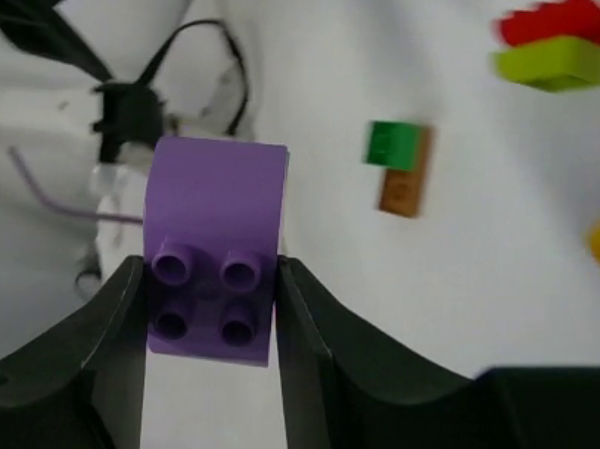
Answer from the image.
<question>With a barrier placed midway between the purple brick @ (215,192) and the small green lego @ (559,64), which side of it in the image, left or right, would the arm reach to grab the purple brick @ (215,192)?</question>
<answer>left</answer>
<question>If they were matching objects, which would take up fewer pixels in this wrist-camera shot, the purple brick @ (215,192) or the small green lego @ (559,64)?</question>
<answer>the small green lego</answer>
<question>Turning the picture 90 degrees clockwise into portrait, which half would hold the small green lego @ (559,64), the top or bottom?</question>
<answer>bottom</answer>
